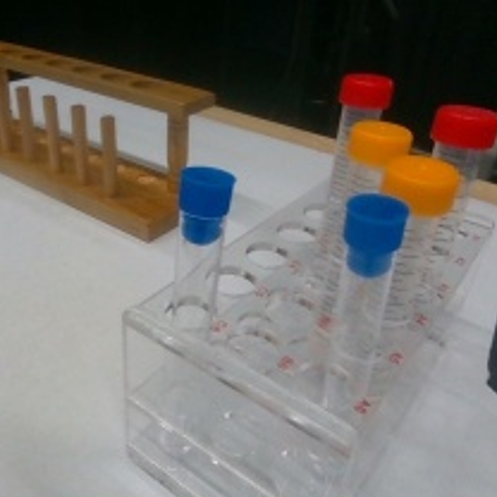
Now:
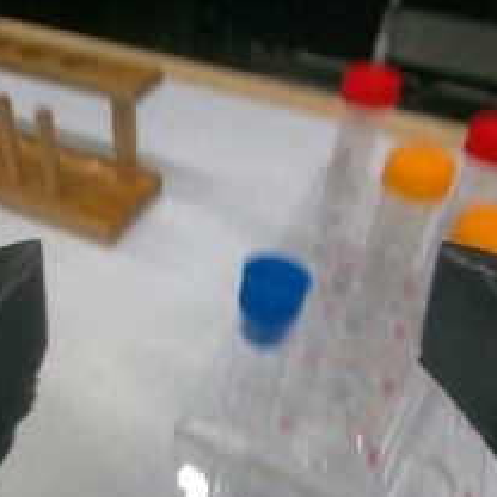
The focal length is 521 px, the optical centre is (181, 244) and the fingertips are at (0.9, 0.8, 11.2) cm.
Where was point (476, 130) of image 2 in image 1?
[440, 117]
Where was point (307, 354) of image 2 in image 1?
[260, 288]
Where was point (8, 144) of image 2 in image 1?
[79, 153]
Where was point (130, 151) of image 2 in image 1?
[180, 163]
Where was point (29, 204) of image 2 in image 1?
[89, 202]
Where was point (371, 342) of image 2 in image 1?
[325, 292]
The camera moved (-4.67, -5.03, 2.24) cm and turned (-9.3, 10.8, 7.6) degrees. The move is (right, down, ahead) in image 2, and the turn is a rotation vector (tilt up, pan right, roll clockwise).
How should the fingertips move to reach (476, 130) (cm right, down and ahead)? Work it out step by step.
In image 1: (440, 117)
Lens distortion: small
With the camera's turn undone = (440, 117) rotated by (9.3, -10.8, -7.6) degrees = (314, 8)
Parallax in x = 314 − 476 = -162 px
Pixels from centre = 314 − 181 = 133 px
Depth = (focal length × move right − pixels from centre × move ahead) / parallax = (521 × (-4.67) − 133 × 2.24) / (-162) = (-2433.07 − 297.92) / (-162) = -2730.99 / (-162) = 16.9 cm
Right of the camera ≈ 9.7 cm
Down from the camera ≈ -3.8 cm
Offset = (right, down, depth) − fingertips = (9.7, -3.8, 16.9) − (0.9, 0.8, 11.2) = (8.8, -4.6, 5.7) cm
Between the fingers? no
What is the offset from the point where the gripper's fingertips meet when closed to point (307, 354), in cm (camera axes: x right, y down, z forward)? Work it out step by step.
In image 1: (260, 288)
Lens distortion: small
With the camera's turn undone = (260, 288) rotated by (9.3, -10.8, -7.6) degrees = (161, 199)
Parallax in y = 199 − 354 = -155 px
Pixels from centre = 199 − 244 = -45 px
Depth = (focal length × move down − pixels from centre × move ahead) / parallax = (521 × (-5.03) − (-45) × 2.24) / (-155) = (-2620.63 − (-100.8)) / (-155) = -2519.83 / (-155) = 16.3 cm
Right of the camera = (x − centre x) × depth / focal length = (307 − 181) × 16.3 / 521 = 3.9 cm
Down from the camera = (y − centre y) × depth / focal length = (354 − 244) × 16.3 / 521 = 3.4 cm
Offset = (right, down, depth) − fingertips = (3.9, 3.4, 16.3) − (0.9, 0.8, 11.2) = (3.0, 2.6, 5.1) cm
Between the fingers? no
